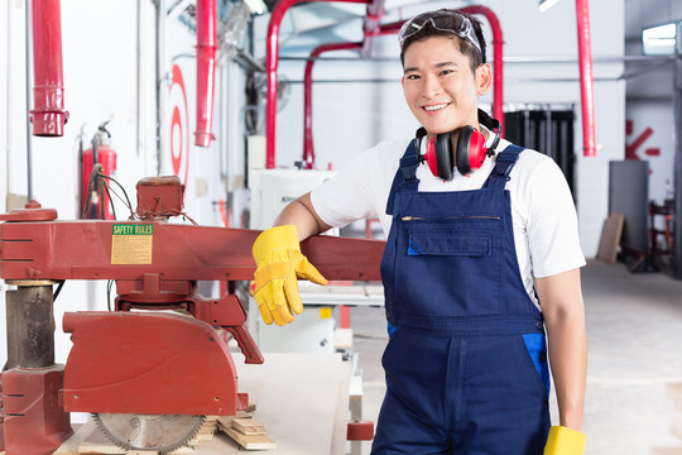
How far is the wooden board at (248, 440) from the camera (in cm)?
147.5
